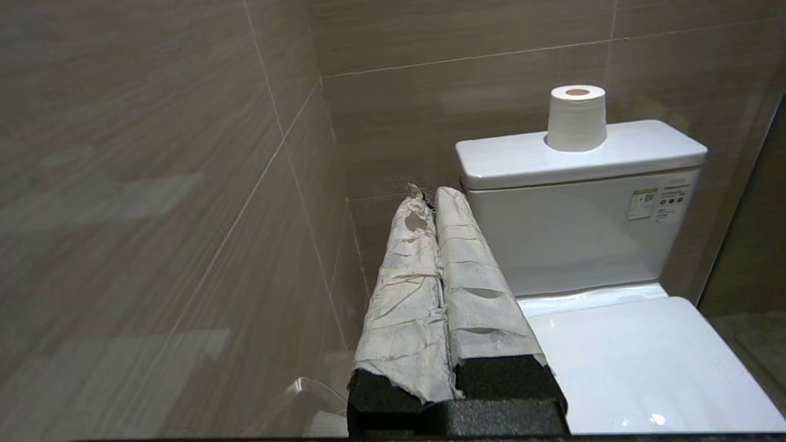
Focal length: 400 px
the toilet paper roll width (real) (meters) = 0.096
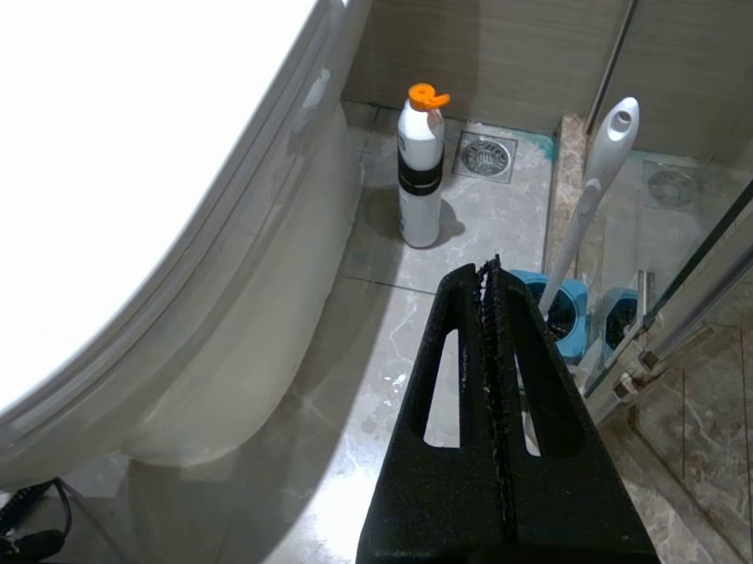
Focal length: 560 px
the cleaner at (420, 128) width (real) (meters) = 0.054
